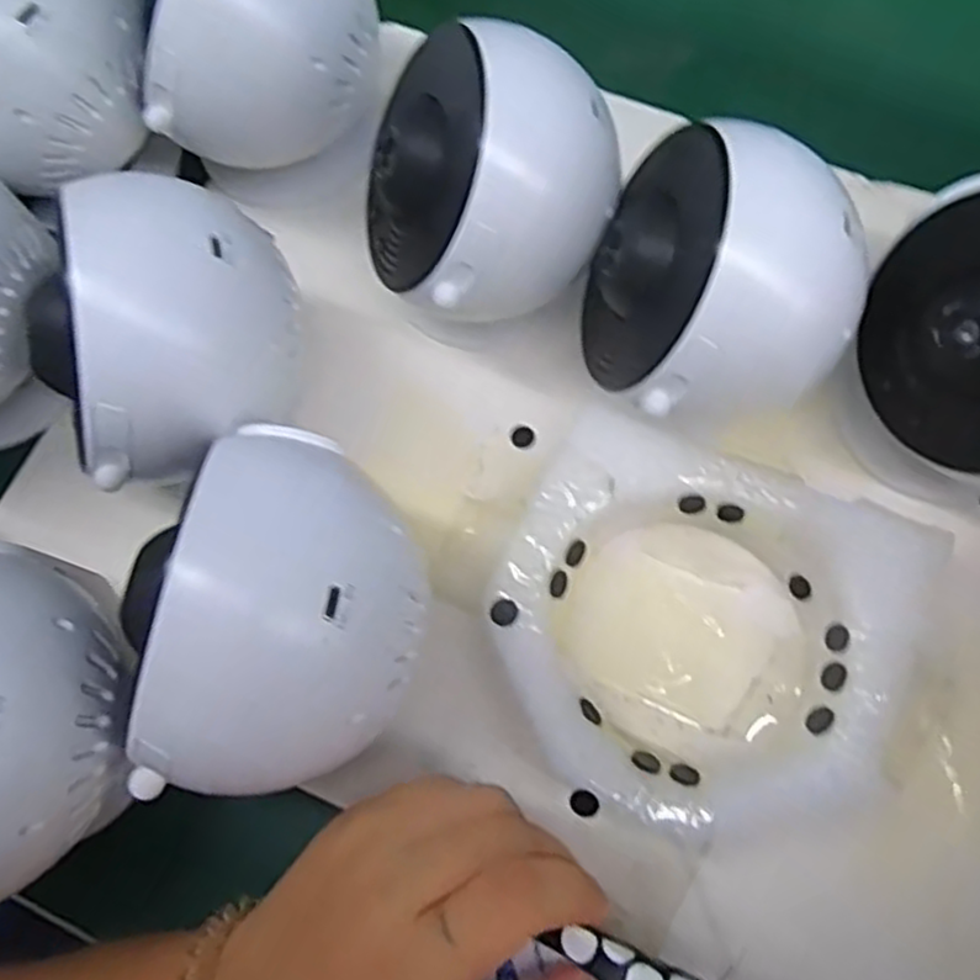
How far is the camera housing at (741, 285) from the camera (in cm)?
29.7
